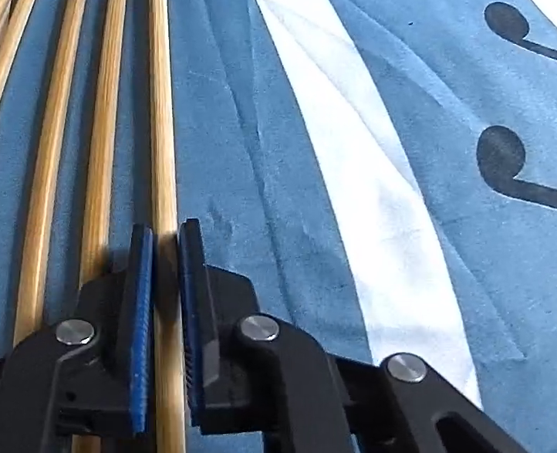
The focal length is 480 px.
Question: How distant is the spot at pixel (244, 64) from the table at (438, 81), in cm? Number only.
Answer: 7.1

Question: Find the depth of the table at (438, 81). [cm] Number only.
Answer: 16.0

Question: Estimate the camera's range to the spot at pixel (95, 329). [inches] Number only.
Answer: 3.2

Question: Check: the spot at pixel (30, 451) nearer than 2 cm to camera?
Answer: no

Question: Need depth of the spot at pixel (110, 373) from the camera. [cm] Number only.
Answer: 7.6

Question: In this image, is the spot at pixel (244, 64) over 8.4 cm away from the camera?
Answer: yes

